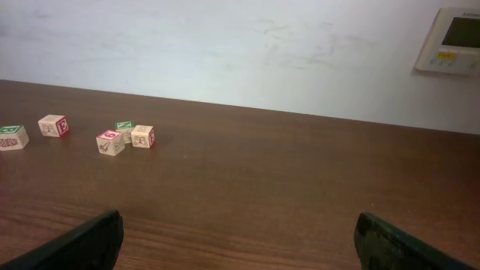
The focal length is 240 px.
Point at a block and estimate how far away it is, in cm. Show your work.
Position in the image: (13, 137)
Edge pixels: (13, 126), (14, 149)
Apparent size = √((14 − 13)² + (149 − 126)²) = 23 px
Physical size ≈ 3.8 cm
Distance = focal length × physical size ÷ apparent size = 240 × 3.8 ÷ 23 = 39.7 cm
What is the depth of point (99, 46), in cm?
59.2
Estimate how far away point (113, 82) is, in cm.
63.5
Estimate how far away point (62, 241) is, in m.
0.066
